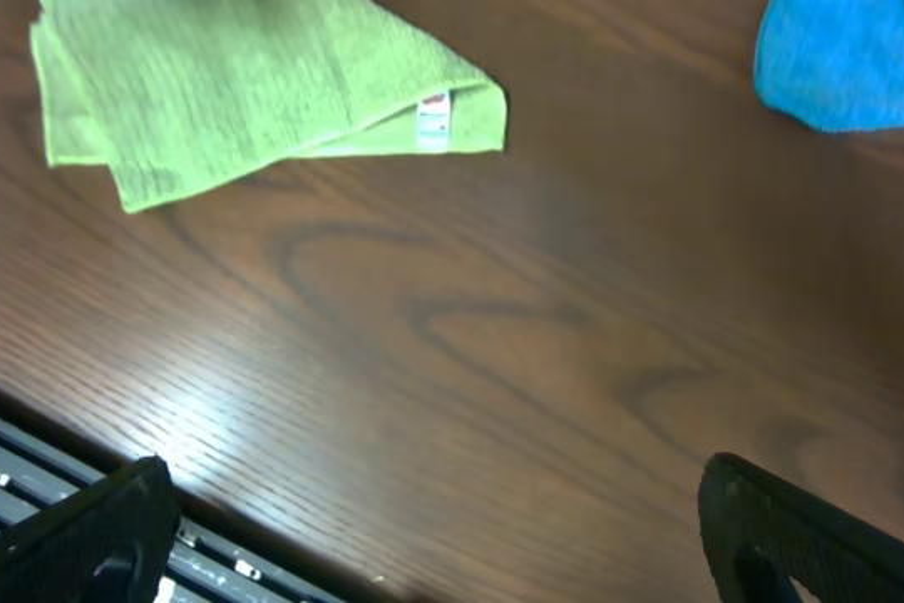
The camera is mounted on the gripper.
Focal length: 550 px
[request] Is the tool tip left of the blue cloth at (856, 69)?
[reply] yes
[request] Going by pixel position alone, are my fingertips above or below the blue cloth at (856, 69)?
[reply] The fingertips appear below the blue cloth at (856, 69) in the image.
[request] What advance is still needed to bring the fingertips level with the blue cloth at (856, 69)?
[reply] 0.314 m or so.
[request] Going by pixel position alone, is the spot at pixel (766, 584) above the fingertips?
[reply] No.
